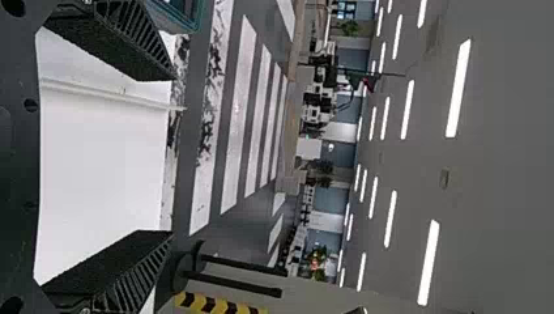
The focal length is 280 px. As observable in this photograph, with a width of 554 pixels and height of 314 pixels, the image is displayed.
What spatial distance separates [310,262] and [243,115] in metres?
8.464

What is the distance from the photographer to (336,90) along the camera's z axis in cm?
1081.0

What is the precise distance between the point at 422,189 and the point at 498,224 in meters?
2.093

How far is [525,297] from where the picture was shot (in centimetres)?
212.1

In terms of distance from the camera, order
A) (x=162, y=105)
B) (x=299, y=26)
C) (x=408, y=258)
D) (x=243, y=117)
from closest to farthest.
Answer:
(x=162, y=105), (x=243, y=117), (x=408, y=258), (x=299, y=26)

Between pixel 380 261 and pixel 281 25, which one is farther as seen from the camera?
pixel 380 261

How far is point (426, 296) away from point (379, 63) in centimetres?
878.4

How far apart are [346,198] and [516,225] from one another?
1223.4cm

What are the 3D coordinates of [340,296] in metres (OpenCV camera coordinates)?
(0.619, 1.378, 2.760)

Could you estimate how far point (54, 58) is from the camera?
1.168 ft

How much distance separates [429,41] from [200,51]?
4845 millimetres

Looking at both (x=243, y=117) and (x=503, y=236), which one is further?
(x=243, y=117)

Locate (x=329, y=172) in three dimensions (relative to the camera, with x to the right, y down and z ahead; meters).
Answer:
(2.700, 0.837, 14.534)

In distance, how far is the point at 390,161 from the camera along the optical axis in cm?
715.5

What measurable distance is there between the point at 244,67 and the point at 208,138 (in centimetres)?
118.7

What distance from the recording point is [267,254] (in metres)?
6.903

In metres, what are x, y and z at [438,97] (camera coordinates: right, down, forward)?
(2.556, -0.924, 4.464)

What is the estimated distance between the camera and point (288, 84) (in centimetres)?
639.8

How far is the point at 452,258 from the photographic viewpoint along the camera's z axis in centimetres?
325.8

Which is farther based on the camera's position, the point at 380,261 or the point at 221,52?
the point at 380,261

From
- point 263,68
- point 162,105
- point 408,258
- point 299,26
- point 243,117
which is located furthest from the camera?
point 299,26

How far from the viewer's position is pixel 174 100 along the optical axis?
78.29 inches

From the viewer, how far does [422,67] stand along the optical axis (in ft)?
18.066
